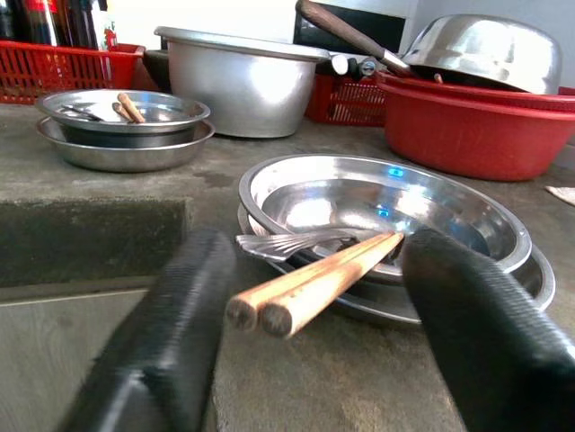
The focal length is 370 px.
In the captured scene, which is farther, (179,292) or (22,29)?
(22,29)

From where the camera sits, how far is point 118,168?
325 millimetres

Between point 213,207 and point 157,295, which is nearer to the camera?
point 157,295

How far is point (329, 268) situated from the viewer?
0.09 metres

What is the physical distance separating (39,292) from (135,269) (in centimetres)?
7.6

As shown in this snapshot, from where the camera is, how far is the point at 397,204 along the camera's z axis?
0.26m

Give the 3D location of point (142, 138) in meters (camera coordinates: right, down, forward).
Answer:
(-0.125, -0.063, 0.313)

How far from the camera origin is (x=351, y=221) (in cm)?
26.0

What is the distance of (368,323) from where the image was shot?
0.618ft

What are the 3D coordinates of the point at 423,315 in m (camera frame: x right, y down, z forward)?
(0.032, 0.025, 0.087)

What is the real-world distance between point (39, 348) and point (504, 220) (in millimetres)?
384

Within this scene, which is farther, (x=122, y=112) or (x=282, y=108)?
(x=282, y=108)

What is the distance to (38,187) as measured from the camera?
288mm

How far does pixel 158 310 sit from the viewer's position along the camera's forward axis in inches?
2.44

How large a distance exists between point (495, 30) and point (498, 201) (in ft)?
0.65

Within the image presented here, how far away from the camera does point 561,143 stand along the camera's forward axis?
42.4cm

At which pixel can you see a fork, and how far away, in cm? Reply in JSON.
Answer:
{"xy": [287, 243], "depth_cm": 14.3}

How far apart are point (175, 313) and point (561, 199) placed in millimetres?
478
